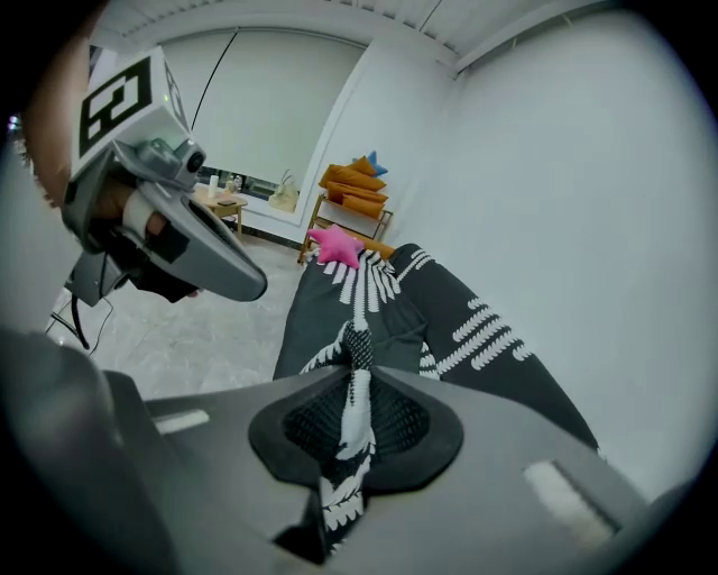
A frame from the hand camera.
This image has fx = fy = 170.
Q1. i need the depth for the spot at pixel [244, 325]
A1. 0.834 m.

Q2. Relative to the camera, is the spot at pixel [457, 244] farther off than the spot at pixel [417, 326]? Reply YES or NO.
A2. YES.

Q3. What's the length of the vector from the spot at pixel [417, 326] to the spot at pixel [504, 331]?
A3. 0.344 m.

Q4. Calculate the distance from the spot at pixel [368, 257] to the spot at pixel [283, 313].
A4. 0.691 m.

